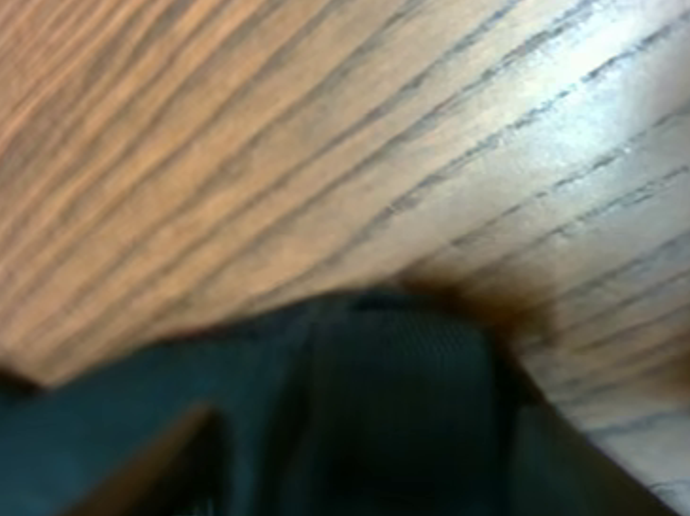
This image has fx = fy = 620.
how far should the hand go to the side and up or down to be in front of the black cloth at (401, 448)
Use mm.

Right 5 mm and down 2 mm.

